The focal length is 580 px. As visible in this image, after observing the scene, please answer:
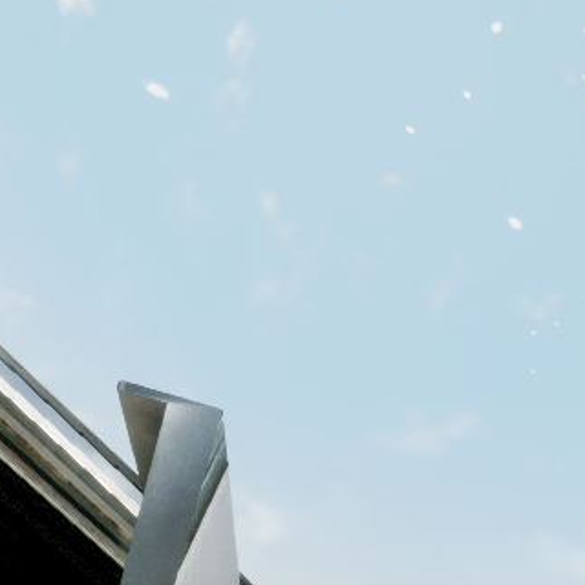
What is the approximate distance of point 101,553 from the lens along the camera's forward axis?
2.22 metres

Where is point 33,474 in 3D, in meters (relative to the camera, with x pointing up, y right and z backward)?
(-0.76, -1.08, -2.28)

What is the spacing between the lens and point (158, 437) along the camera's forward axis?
1.60 metres

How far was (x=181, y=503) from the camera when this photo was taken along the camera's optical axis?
1.41 metres

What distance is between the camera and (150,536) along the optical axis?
139 cm

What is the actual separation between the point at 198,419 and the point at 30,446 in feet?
4.60

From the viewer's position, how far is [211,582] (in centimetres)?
165

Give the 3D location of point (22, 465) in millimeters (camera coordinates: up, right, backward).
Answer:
(-719, -1115, -2252)

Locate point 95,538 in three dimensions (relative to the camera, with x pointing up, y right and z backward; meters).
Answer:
(-0.98, -0.78, -2.19)

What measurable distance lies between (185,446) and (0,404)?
1.53 meters

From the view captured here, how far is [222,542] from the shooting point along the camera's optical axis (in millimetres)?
1686

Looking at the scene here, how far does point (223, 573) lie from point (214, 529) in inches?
10.6

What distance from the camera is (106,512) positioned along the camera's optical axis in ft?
8.68

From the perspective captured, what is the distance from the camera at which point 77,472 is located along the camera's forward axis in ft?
8.90

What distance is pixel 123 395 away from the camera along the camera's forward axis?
1.54 meters
